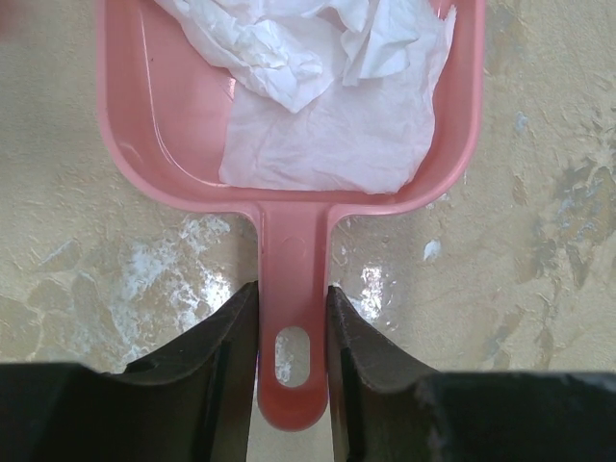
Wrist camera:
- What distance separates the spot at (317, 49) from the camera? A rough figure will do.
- 6in
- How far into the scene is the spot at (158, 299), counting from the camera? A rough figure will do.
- 7in
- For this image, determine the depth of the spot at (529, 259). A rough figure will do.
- 7in
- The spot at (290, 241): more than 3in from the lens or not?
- yes
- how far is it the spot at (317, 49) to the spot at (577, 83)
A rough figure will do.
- 5in
